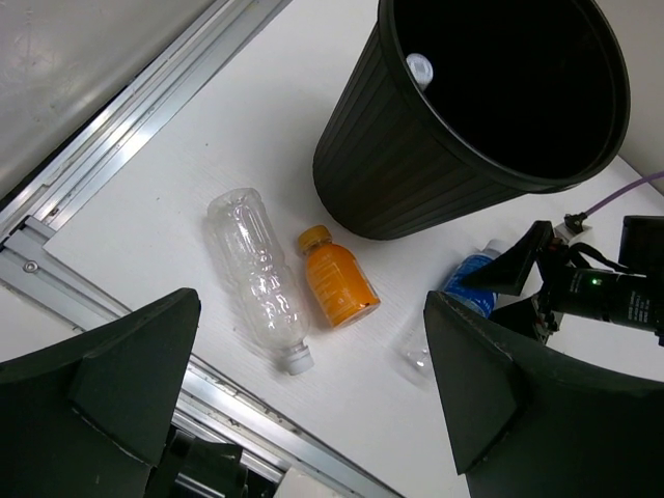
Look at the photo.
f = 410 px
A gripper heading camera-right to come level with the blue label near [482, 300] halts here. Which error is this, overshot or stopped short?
Stopped short.

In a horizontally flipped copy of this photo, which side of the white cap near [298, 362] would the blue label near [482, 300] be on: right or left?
Left.

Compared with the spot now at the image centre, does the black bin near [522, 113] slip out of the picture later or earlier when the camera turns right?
Later.

